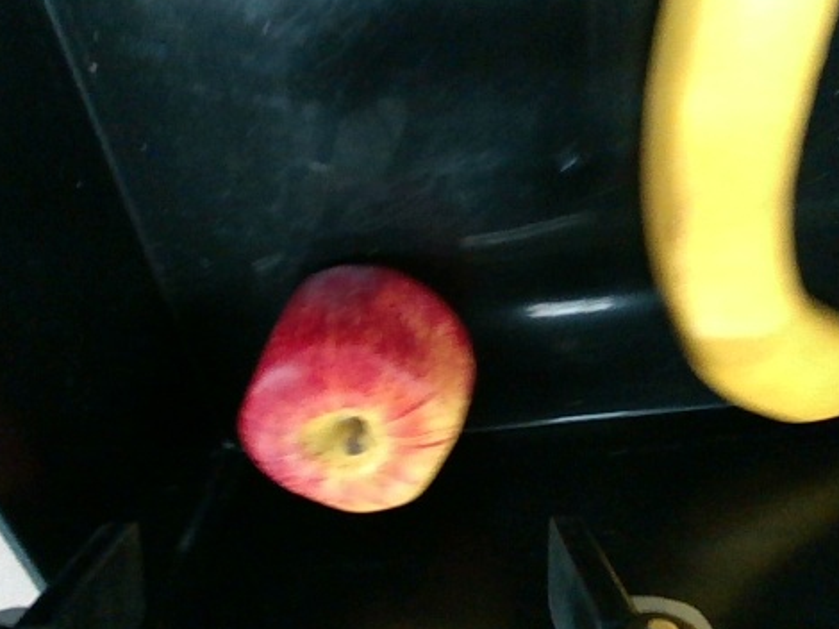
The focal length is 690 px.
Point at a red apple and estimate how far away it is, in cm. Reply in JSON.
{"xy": [359, 390], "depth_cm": 18.9}
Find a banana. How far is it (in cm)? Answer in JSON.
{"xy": [745, 142], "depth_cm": 17.5}
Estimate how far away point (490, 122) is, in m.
0.21
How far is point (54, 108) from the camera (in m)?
0.20
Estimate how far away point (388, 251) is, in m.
0.24
